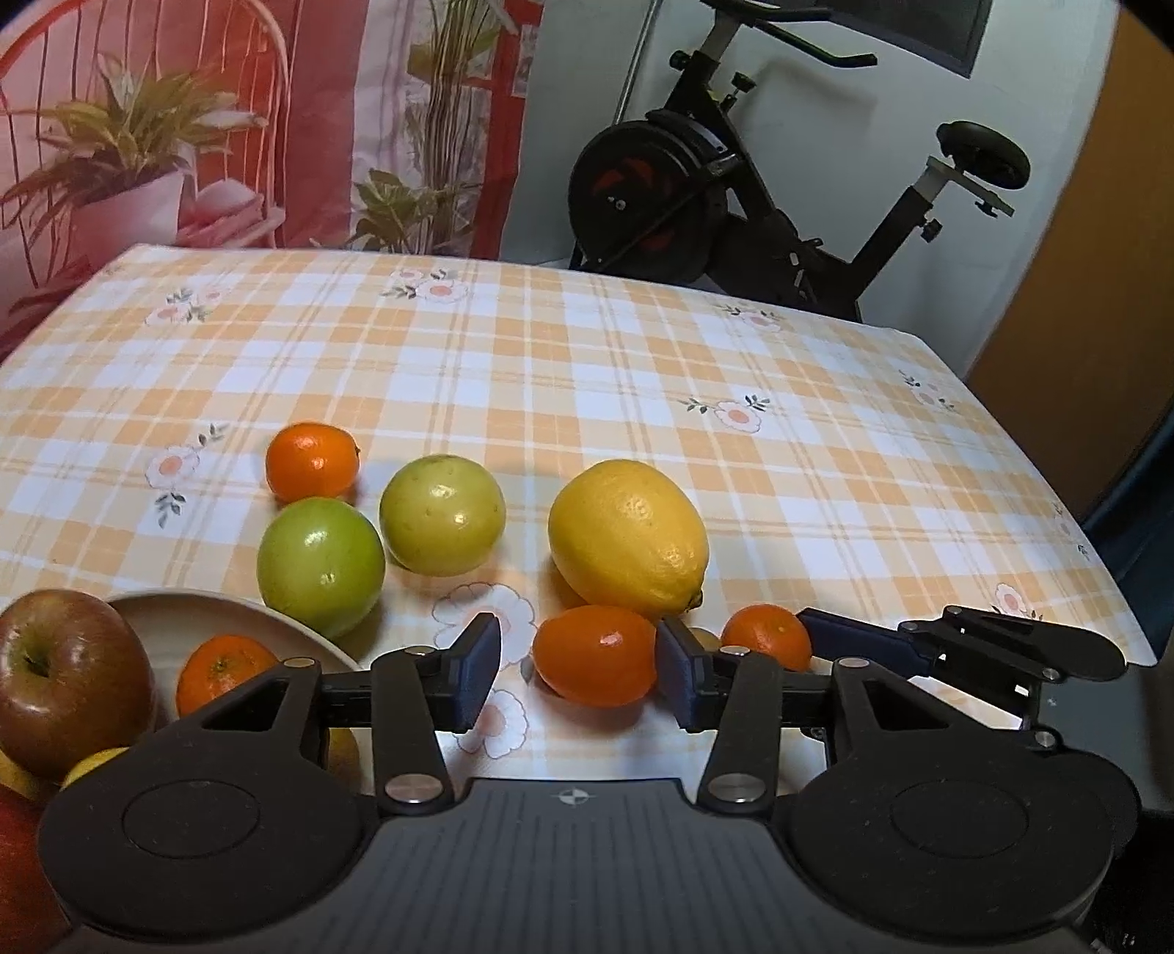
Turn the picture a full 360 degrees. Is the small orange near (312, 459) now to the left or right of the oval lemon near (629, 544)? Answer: left
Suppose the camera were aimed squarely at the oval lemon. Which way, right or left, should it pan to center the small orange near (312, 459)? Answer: left
